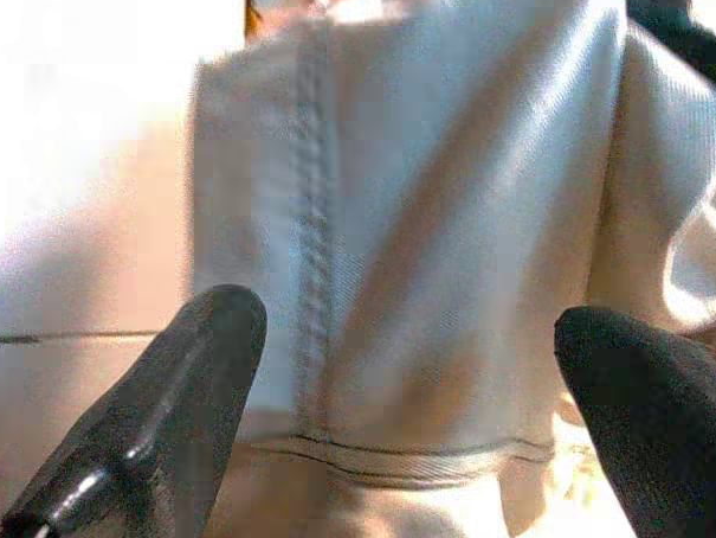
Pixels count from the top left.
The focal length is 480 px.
Looking at this photo, what's the depth of the seamed white fabric panel at column 436, row 249? No need to be exact. Reply in plain English. If it isn't there, say skip. The seamed white fabric panel at column 436, row 249 sits about 110 millimeters away.
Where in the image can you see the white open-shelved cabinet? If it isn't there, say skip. skip
